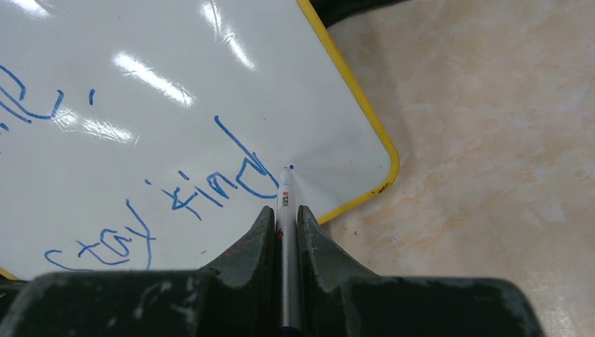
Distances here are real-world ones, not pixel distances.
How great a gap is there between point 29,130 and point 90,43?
0.083 m

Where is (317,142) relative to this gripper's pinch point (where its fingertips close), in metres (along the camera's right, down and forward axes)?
(0.017, -0.039, 0.054)

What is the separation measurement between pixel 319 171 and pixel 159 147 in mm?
112

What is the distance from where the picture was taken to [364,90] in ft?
0.960

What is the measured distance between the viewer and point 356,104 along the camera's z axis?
0.190m

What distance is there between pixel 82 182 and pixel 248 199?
125mm

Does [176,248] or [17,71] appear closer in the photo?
[17,71]

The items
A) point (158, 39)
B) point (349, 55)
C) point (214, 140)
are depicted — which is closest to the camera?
point (158, 39)

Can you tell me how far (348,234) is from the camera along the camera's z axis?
0.253 m

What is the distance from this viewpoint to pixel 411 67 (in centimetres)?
27.8

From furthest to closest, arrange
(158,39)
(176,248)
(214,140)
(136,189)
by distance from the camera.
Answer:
(176,248), (136,189), (214,140), (158,39)

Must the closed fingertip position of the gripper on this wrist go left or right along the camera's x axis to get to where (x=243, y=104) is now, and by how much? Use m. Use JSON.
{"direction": "left", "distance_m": 0.030}

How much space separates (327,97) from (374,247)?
126 mm

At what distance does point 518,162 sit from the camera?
21.6 centimetres

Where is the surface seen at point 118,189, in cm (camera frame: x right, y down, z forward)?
(-13.5, 1.5, 22.7)

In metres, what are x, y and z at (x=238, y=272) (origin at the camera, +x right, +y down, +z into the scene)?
(-0.015, 0.025, 0.075)

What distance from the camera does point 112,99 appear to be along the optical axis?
194mm

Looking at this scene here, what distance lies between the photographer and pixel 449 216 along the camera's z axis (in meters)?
0.224

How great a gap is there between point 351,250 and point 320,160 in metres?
0.087

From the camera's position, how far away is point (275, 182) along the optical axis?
0.219 meters

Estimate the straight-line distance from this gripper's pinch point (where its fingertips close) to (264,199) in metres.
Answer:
0.081

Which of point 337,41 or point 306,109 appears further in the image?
point 337,41

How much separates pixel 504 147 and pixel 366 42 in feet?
0.546

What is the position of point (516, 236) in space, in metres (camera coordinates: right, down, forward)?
(0.148, 0.045, 0.203)

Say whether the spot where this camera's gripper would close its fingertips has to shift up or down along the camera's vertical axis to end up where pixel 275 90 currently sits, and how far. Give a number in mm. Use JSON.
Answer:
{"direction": "up", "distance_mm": 69}

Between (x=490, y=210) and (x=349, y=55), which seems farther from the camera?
(x=349, y=55)

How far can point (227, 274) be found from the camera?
2.87 inches
